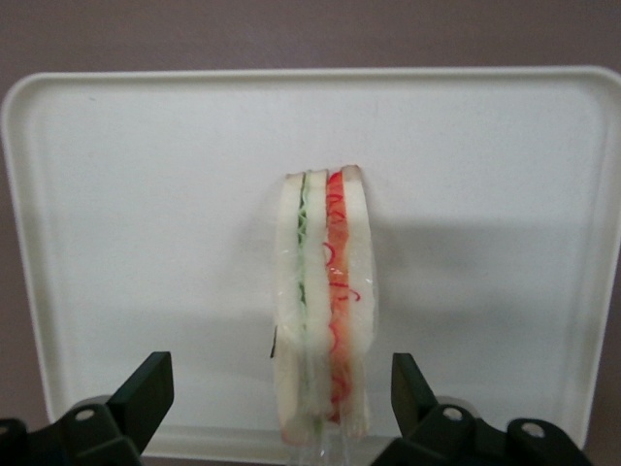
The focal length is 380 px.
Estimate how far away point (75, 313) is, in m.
0.265
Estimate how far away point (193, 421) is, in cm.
27.6
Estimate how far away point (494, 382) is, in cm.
25.4
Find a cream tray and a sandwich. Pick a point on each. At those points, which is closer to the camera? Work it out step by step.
Cream tray: at (147, 194), depth ≈ 24.4 cm
Sandwich: at (325, 292), depth ≈ 17.7 cm
Compare the depths: 17.7 < 24.4
Closer to the camera: sandwich
